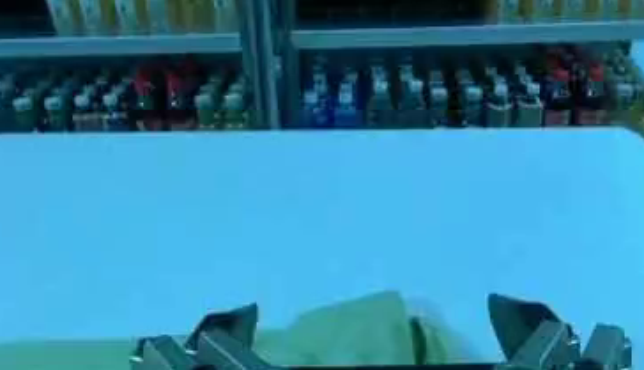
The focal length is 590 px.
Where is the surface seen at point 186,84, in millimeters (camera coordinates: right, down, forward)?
(-323, -242, 1442)

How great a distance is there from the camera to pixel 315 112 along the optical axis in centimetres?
139.3

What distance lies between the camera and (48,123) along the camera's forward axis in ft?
4.788

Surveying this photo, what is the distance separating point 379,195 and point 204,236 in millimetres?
155

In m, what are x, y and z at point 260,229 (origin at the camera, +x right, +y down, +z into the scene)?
(-0.049, 0.036, 0.483)

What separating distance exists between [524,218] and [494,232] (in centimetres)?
3.7

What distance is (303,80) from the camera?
1495 mm

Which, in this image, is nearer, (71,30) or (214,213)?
(214,213)

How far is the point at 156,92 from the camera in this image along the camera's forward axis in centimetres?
143.4

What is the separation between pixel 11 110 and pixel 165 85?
369 mm

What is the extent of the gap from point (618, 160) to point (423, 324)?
12.78 inches

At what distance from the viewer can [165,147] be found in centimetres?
62.9

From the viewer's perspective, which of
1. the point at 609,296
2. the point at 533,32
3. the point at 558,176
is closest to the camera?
the point at 609,296

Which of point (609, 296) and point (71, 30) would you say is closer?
point (609, 296)

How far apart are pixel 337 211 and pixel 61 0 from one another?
3.630 ft

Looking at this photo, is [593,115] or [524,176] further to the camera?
[593,115]

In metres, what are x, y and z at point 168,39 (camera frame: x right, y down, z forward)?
(-0.337, -0.320, 1.328)

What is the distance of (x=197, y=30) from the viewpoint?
1353 mm

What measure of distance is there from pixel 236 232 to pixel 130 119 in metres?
1.050

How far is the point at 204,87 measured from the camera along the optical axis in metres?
1.467

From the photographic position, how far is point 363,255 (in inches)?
17.45

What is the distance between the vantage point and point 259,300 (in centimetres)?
40.2

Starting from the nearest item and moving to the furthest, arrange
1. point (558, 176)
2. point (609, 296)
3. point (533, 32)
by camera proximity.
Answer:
point (609, 296) → point (558, 176) → point (533, 32)
